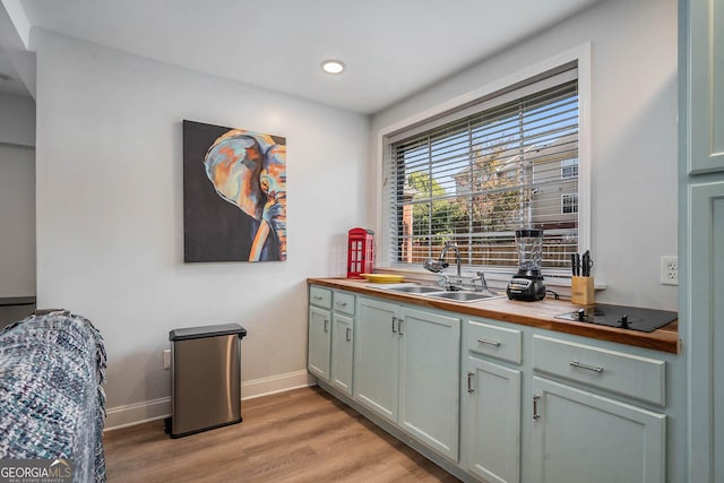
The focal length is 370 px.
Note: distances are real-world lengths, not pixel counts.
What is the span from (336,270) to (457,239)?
116 centimetres

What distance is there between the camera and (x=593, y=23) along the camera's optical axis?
192cm

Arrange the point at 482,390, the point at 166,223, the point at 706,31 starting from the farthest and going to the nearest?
1. the point at 166,223
2. the point at 482,390
3. the point at 706,31

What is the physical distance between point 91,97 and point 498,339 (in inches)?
109

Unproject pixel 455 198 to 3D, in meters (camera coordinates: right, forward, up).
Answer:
(0.72, 2.83, 0.33)

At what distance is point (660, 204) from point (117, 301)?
3.12m

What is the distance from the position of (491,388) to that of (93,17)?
2.89 m

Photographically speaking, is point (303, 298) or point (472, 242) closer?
point (472, 242)

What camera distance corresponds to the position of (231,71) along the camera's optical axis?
8.86 ft

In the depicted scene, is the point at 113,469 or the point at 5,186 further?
the point at 5,186

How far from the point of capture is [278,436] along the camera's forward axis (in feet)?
7.60

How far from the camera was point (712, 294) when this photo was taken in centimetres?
101

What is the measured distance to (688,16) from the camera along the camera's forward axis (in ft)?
3.48

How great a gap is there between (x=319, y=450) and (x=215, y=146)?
2180 millimetres

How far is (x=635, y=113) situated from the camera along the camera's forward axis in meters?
1.76

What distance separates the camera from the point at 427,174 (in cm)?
312

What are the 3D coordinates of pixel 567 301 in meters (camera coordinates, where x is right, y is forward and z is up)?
(1.07, 1.91, -0.31)

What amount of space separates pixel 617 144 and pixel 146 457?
9.95 feet

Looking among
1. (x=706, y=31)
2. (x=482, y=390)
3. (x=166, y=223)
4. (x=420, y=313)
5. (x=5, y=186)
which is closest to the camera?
(x=706, y=31)

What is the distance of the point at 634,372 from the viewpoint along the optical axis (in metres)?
1.19

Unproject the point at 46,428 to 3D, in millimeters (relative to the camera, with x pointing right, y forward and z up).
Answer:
(-753, 873, -446)

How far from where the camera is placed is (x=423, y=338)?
2.00 metres

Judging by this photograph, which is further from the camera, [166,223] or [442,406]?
[166,223]
